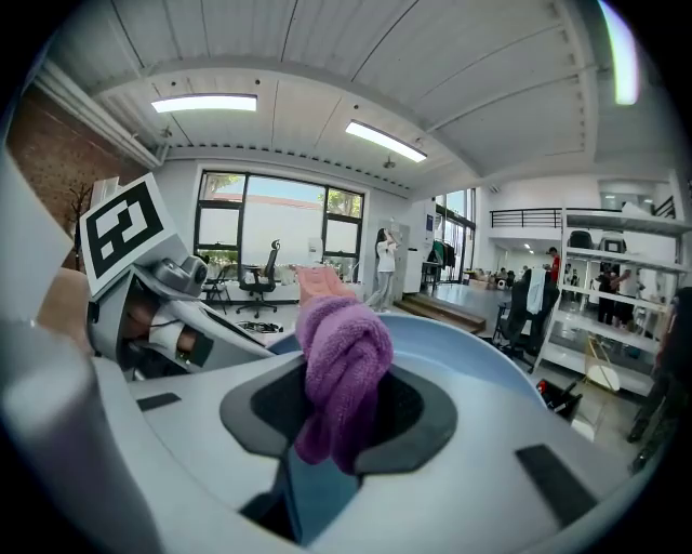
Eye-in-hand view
What's the camera depth reading for the cloth at (x=340, y=372)?
A: 0.14 m B: 0.03 m C: 0.07 m
C
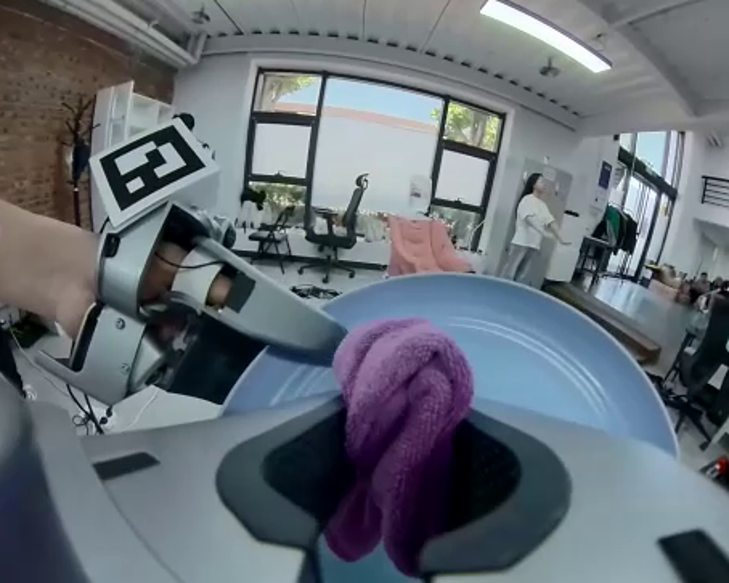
What's the camera depth reading for the black office chair at (x=352, y=217)?
A: 1.79 m B: 4.08 m C: 2.70 m
C
